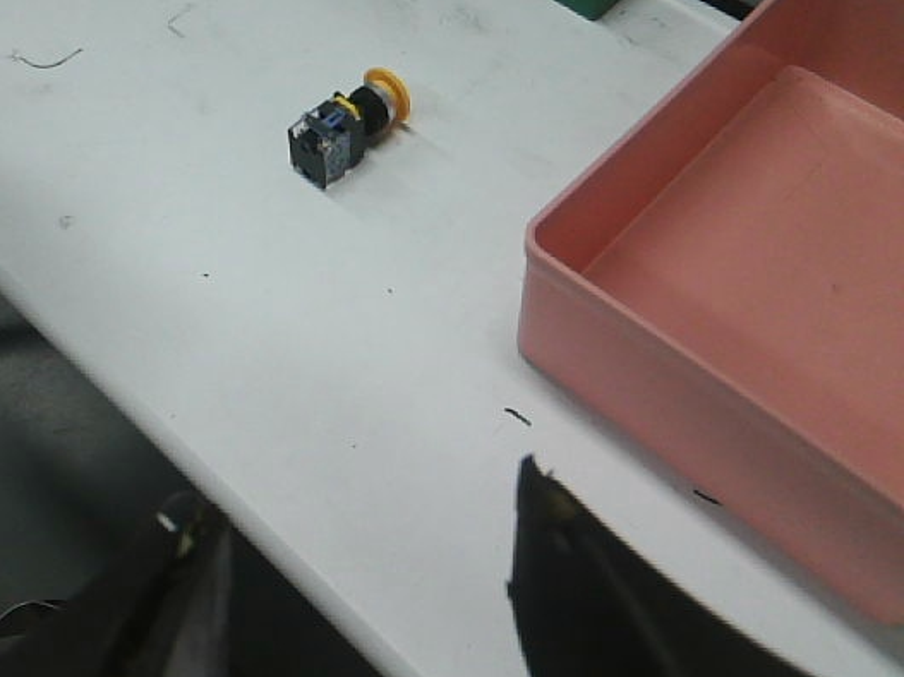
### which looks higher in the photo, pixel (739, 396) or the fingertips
Pixel (739, 396)

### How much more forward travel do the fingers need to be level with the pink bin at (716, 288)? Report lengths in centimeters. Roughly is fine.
Approx. 35 centimeters

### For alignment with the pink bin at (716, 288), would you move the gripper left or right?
Right

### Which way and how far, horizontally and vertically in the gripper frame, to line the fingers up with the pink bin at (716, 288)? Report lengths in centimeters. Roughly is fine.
Right: 20 centimeters, down: 8 centimeters

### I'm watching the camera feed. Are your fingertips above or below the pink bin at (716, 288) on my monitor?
Below

